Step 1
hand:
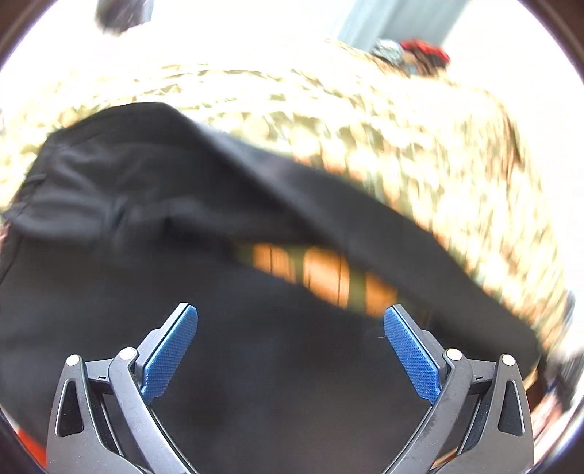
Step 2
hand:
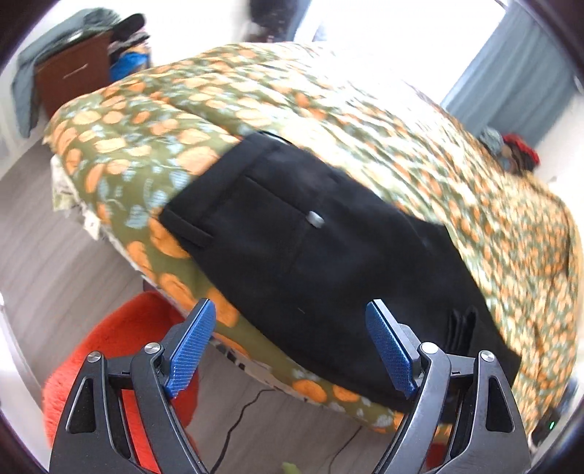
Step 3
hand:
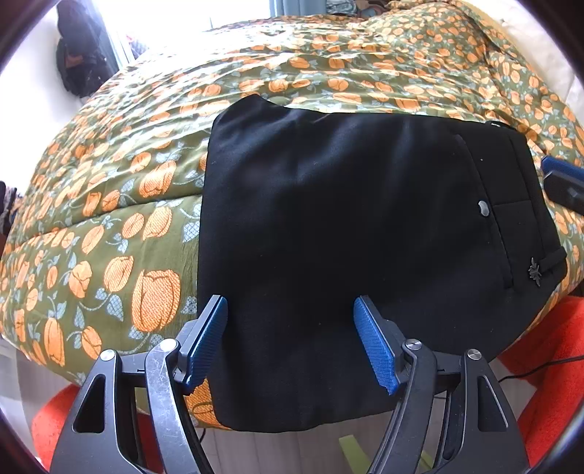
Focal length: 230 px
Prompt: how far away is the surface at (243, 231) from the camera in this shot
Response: 129 mm.

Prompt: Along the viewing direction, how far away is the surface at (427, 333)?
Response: 111 mm.

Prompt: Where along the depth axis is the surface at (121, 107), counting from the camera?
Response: 369 mm.

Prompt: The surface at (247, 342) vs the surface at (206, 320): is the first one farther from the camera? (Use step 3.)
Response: Yes.

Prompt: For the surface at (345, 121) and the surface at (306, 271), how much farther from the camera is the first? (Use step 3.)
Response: 29 mm.

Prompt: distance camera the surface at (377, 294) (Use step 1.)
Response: 215 mm.

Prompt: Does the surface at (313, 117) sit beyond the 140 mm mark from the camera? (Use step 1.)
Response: Yes.

